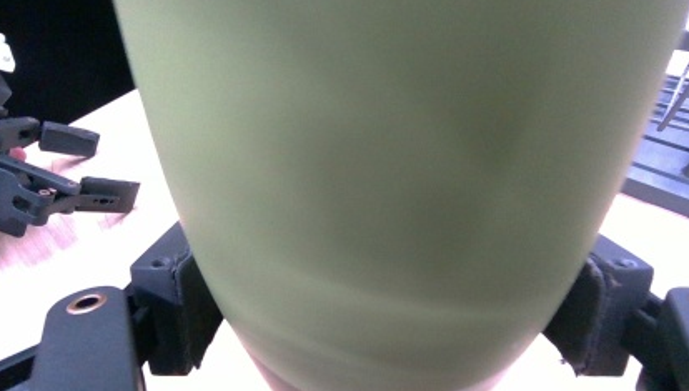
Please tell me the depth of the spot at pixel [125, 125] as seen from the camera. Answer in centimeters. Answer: 35.6 centimeters
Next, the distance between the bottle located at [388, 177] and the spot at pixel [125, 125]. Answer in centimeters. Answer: 39.1 centimeters
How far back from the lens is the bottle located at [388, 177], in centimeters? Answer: 4.3 centimeters
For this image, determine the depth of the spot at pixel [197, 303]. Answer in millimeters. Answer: 73 millimeters
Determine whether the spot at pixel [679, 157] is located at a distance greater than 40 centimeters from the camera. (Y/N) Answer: N
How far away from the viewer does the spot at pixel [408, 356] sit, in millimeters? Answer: 62 millimeters
